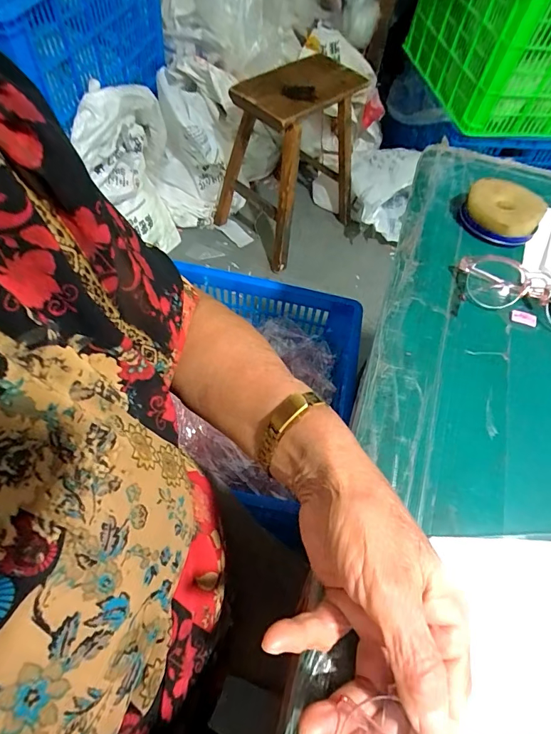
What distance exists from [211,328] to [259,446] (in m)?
0.109

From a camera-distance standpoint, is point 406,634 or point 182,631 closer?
point 406,634

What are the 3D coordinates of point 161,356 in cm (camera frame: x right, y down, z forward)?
(-8.0, -0.7, 28.0)

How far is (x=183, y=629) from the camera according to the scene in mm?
286

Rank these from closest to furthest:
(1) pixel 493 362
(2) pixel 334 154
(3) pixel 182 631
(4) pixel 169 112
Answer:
(3) pixel 182 631
(1) pixel 493 362
(4) pixel 169 112
(2) pixel 334 154

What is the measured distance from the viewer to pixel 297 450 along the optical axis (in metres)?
0.235

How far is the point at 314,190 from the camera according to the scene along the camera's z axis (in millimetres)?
1483

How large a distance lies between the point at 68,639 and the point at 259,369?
0.179 m

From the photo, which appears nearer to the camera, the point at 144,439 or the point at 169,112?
the point at 144,439

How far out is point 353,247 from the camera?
4.744 ft

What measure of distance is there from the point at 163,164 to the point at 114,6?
1.256 ft

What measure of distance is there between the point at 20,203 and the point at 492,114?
1435mm

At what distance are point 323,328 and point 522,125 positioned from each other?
3.216ft

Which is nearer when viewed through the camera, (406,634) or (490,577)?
(406,634)

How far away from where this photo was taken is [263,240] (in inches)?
54.67

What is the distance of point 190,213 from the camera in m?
1.383

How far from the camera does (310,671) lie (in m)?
0.215

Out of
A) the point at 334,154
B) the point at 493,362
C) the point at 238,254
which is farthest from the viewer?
the point at 334,154

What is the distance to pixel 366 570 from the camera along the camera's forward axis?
0.175 m

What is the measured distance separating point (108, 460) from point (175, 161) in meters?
1.295

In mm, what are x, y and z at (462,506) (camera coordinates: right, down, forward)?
(124, 92, 266)

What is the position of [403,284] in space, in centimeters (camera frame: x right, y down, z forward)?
(11.5, -7.4, 36.0)

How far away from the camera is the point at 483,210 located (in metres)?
0.385
